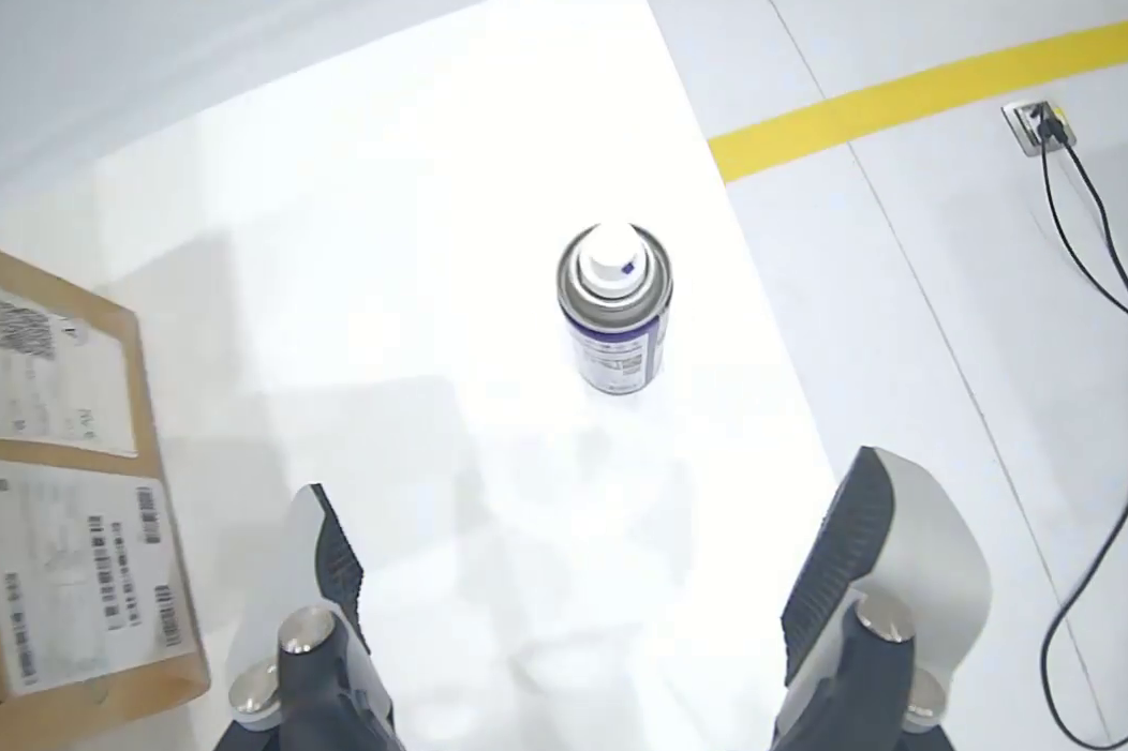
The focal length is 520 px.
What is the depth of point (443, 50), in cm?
31.0
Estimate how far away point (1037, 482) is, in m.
0.809
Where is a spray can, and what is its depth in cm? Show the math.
Pixel: (614, 305)
Edges: (560, 309), (669, 309)
Apparent size = 669 - 560 = 109 px
Physical size ≈ 4.0 cm
Depth = focal length · physical size / apparent size = 520 · 4.0 / 109 = 19.1 cm
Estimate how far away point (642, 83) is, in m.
0.297
